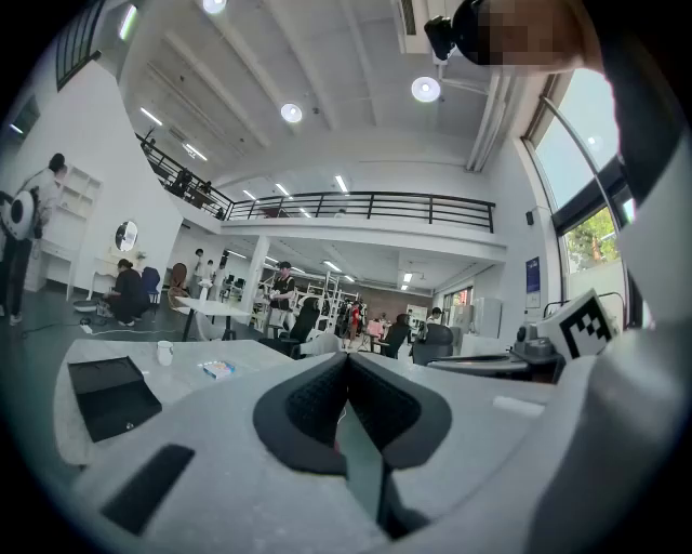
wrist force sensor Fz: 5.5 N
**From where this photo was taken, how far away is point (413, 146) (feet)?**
I'd say 11.8 ft.

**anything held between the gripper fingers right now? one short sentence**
No, the gripper doesn't appear to be holding anything.

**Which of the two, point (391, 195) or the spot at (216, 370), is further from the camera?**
My answer is point (391, 195).

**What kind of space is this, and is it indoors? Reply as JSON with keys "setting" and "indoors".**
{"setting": "large open workspace with a mezzanine", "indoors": true}

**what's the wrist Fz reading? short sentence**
The wrist force sensor reads 5.5 N on Fz.

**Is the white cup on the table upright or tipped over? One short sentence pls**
The white cup is standing upright.

